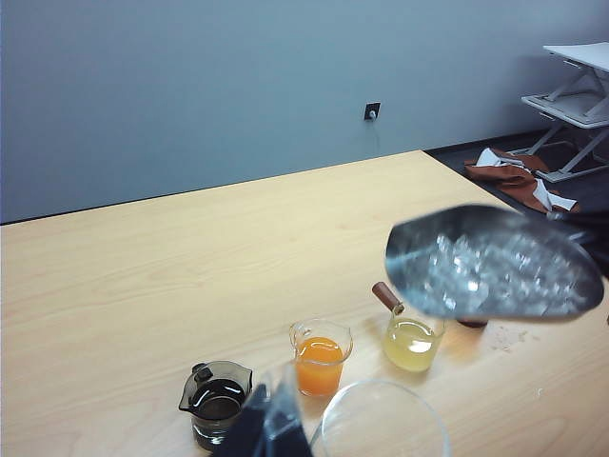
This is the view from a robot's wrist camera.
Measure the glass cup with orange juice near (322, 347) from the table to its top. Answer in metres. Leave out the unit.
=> 0.054
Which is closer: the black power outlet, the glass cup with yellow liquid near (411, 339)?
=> glass cup with yellow liquid
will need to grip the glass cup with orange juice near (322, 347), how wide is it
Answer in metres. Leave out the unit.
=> 0.057
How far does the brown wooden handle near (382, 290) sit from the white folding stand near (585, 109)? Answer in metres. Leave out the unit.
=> 2.903
